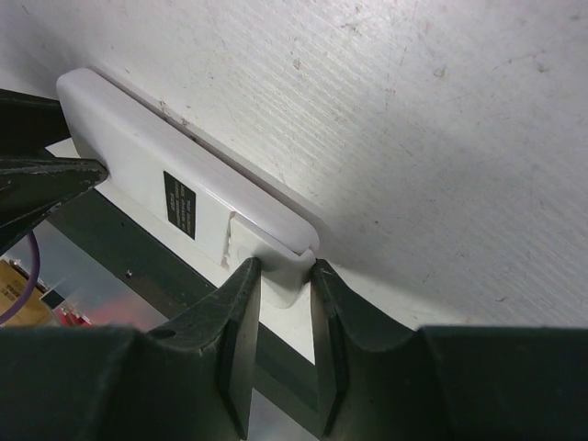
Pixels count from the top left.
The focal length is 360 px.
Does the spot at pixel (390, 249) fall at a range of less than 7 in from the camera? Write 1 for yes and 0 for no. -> 1
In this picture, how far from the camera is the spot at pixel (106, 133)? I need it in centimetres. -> About 15 cm.
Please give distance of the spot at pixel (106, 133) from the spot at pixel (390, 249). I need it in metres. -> About 0.13 m.
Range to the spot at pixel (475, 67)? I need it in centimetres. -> About 8 cm.
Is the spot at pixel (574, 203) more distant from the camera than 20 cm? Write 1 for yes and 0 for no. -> 0
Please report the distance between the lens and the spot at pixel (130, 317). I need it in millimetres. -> About 453 mm.
